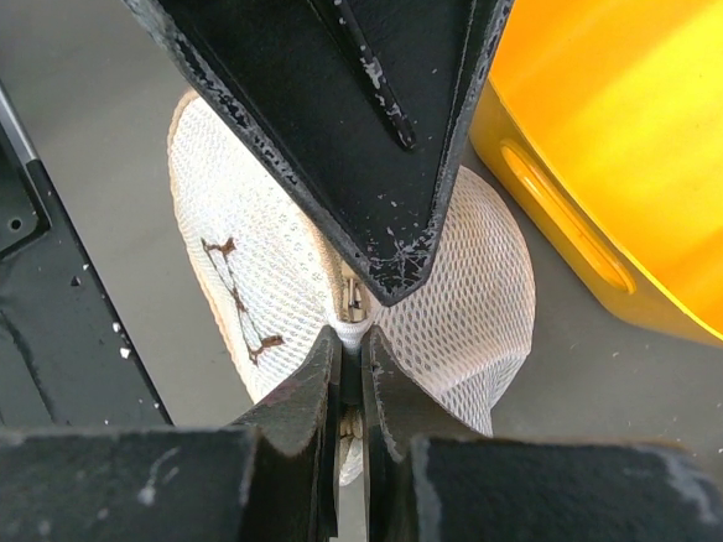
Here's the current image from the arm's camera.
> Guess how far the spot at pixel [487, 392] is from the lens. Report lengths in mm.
215
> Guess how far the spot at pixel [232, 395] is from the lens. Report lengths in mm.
297
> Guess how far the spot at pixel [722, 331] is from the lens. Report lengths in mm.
260
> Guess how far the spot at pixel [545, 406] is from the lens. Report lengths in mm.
281
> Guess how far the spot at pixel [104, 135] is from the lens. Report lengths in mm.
321
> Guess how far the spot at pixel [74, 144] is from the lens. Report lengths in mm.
322
